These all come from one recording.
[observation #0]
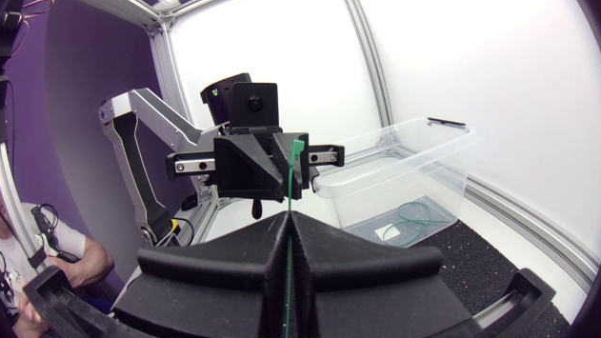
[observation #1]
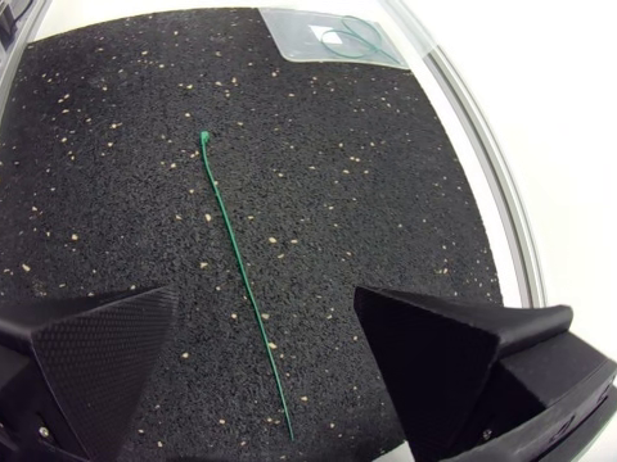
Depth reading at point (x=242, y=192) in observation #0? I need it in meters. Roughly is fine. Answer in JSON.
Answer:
{"estimate_m": 0.16}
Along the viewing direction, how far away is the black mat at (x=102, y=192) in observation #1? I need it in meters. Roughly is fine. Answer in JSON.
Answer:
{"estimate_m": 0.21}
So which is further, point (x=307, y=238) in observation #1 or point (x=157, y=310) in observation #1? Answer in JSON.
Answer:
{"estimate": "point (x=307, y=238) in observation #1"}
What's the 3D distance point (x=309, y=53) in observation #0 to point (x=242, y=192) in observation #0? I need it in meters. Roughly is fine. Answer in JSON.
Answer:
{"estimate_m": 0.68}
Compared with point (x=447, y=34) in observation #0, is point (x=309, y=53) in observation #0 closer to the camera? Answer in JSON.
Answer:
{"estimate": false}
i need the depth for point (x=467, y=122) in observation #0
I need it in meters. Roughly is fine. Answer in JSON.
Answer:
{"estimate_m": 0.39}
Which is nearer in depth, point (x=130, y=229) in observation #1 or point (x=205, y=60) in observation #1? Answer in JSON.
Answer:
{"estimate": "point (x=130, y=229) in observation #1"}
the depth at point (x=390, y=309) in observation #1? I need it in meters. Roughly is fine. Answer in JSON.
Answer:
{"estimate_m": 0.08}
